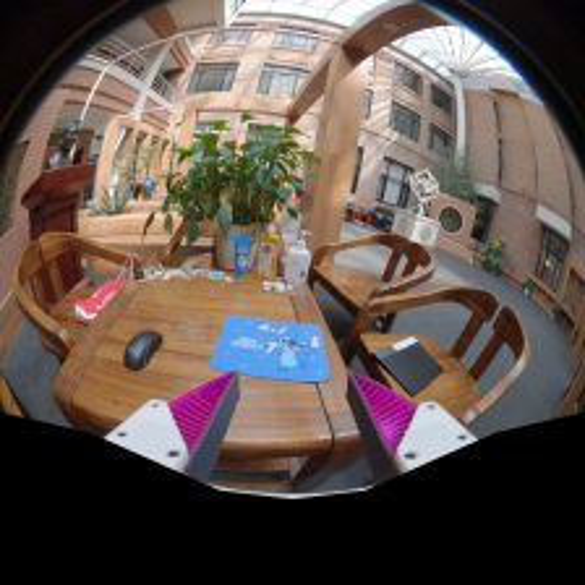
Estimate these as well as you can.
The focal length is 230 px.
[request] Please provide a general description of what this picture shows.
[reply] A wide-angle view from behind a two-jawed gripper shows a wooden table with assorted items on it, surrounded by wooden chairs and plants in a bright, glass-roofed courtyard.
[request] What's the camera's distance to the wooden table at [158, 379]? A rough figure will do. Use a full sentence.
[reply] From the viewpoint of this photo, the wooden table at [158, 379] is 366 mm away.
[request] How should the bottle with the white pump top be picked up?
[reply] It should be grasped around its body and kept upright, without pressing down on the pump.
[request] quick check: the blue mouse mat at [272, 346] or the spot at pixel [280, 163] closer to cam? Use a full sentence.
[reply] Weighing the blue mouse mat at [272, 346] against the spot at pixel [280, 163] for camera distance, the nearer is the blue mouse mat at [272, 346].
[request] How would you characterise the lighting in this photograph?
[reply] The scene is brightly lit, with daylight entering through the roof overhead.
